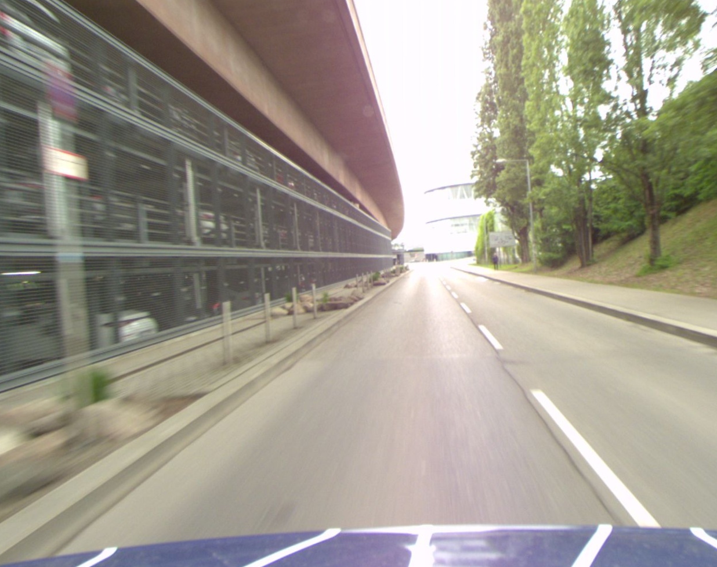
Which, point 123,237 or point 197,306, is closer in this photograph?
point 123,237

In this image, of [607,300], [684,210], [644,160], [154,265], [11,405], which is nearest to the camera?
[11,405]

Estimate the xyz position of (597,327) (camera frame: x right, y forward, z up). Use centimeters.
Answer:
(528, 1097, -96)

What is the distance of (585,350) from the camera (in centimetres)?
856

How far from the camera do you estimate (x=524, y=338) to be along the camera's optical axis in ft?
33.4

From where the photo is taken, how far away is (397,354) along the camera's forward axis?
31.0 feet

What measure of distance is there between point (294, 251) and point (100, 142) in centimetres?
1270

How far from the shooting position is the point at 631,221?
2884cm

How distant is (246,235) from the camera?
17417 millimetres

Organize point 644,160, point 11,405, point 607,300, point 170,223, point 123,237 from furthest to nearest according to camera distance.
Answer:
point 644,160 > point 607,300 > point 170,223 > point 123,237 > point 11,405

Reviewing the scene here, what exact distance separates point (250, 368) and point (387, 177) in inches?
1912

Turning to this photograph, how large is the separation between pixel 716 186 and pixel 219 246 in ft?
80.5

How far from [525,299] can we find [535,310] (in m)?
3.85

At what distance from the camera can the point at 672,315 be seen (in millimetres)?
10469

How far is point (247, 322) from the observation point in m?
16.3

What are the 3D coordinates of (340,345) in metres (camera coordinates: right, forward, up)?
(-0.26, 10.93, -1.24)

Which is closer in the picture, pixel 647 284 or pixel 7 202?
pixel 7 202

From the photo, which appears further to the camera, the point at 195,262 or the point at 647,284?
the point at 647,284

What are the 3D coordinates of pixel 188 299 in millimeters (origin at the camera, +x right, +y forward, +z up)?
(-3819, 12955, -355)

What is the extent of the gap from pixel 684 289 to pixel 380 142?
26.0 meters

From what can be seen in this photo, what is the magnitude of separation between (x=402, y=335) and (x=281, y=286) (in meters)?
9.40

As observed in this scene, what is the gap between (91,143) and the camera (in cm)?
990

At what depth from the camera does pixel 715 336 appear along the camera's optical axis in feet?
26.0
